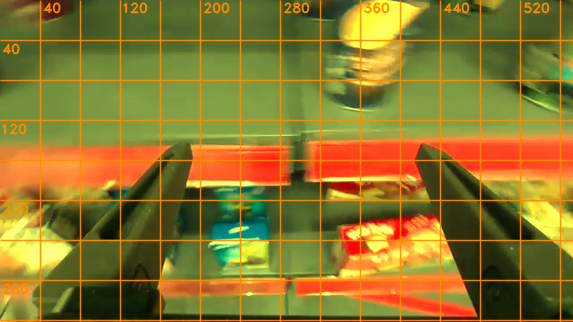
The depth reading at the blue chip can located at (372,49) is 22.6 centimeters.
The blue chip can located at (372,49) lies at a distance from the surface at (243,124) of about 12.5 centimeters.
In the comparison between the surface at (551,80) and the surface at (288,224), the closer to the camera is the surface at (551,80).
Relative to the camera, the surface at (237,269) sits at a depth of 53.8 centimeters.
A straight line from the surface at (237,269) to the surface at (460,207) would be 50.5 centimeters long.
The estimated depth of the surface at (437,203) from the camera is 10.7 centimeters.
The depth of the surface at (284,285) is 56.4 centimeters.
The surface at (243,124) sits 26.8 centimeters from the camera.
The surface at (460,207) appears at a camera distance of 9.2 centimeters.
